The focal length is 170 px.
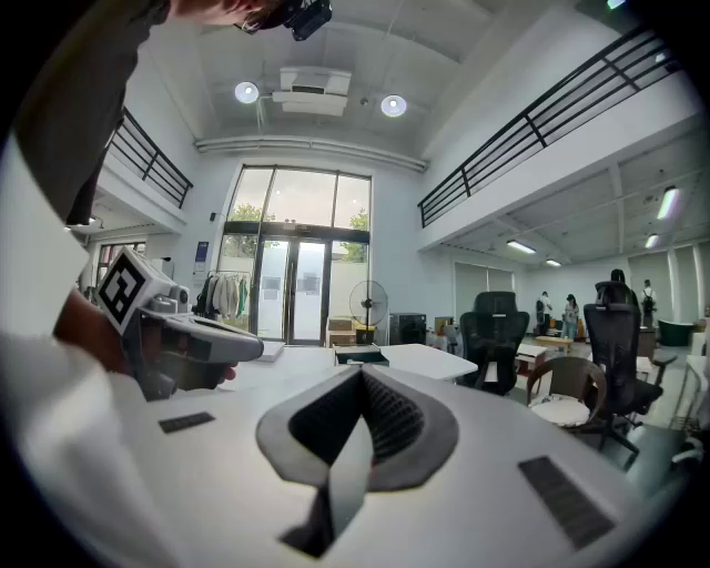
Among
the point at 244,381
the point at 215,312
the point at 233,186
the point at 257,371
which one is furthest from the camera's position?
the point at 233,186

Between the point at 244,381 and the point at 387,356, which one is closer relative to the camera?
the point at 244,381

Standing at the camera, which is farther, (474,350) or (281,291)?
(281,291)

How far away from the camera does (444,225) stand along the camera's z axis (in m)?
3.140

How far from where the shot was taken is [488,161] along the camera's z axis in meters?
2.097

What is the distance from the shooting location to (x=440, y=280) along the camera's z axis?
422.3 cm

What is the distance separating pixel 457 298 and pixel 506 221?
2608mm

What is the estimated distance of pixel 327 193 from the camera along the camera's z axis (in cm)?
400.9

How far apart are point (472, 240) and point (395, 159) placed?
9.829 feet

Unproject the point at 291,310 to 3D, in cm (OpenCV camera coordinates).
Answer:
(-155.3, 64.4, 349.1)

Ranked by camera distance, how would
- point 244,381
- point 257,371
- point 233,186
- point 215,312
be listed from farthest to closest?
point 233,186 → point 215,312 → point 257,371 → point 244,381

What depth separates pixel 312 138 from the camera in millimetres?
3276

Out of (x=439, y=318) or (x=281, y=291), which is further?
(x=439, y=318)

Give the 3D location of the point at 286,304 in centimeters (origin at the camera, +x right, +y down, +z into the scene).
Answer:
(-165.0, 52.1, 347.9)

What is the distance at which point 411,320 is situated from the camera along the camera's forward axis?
120.28 inches

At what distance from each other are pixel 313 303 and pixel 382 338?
1.694 m

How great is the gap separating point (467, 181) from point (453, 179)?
574mm

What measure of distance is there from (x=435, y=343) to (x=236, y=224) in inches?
206.29

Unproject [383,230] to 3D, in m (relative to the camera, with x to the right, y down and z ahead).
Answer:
(0.523, -1.232, 3.947)

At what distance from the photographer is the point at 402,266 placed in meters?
3.960

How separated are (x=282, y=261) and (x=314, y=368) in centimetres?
333.2

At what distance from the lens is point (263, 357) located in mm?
724

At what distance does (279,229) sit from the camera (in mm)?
3547
